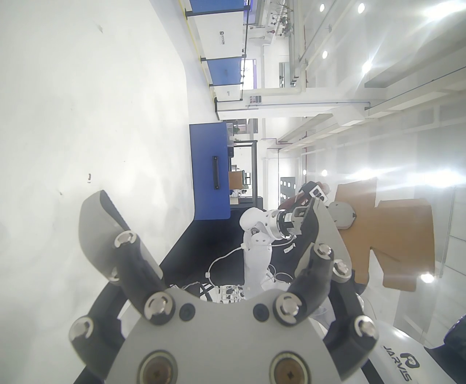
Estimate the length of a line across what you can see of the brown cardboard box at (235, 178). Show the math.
Real span ≈ 8.1 cm
Opposite edges: (235, 171), (236, 189)
Span in pixels = sqrt((236 - 235)^2 + (189 - 171)^2) = 18 px
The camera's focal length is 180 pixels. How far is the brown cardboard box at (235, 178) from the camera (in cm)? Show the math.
Distance from the camera = focal length * real span / span in pixels = 180 * 8.1 / 18 = 81.0 cm
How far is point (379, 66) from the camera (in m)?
4.012
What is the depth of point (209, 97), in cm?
523.3
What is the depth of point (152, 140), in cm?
37.9
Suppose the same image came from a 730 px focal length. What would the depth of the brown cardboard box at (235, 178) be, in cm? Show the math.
Distance from the camera = focal length * real span / span in pixels = 730 * 8.1 / 18 = 328.5 cm
